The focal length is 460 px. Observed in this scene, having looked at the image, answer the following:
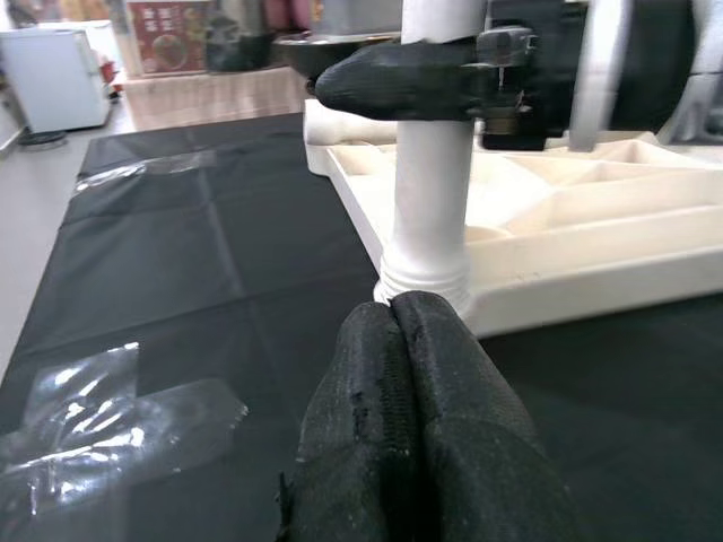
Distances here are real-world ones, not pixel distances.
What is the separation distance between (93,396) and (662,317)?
340mm

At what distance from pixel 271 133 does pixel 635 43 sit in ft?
1.905

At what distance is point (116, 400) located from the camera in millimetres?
249

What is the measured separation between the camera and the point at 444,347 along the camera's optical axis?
0.239 feet

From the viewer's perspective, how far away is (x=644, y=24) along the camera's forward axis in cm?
15.0

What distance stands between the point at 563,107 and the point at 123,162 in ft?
1.798

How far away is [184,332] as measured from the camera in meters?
0.296

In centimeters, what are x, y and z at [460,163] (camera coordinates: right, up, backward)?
(4.2, 4.6, -20.7)

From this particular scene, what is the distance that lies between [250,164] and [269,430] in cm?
39.6

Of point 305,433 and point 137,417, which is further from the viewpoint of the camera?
point 137,417

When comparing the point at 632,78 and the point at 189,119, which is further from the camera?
the point at 189,119

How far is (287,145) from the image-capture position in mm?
623

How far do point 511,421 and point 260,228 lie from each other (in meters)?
0.375

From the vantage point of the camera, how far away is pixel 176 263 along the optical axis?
0.369 meters

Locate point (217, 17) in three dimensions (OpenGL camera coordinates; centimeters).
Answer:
(-37.4, 61.9, -114.0)

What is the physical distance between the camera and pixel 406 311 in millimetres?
86

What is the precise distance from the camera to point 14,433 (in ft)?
0.764

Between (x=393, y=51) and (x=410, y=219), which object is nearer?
(x=393, y=51)

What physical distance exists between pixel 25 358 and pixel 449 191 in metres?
0.275

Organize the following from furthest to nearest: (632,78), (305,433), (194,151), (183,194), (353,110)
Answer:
(194,151) > (183,194) > (353,110) > (632,78) > (305,433)

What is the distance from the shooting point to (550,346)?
0.873 ft

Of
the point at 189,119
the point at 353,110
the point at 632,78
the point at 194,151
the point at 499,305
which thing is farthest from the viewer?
the point at 189,119

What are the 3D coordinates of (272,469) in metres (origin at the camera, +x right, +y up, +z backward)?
(-0.043, -0.094, -0.210)
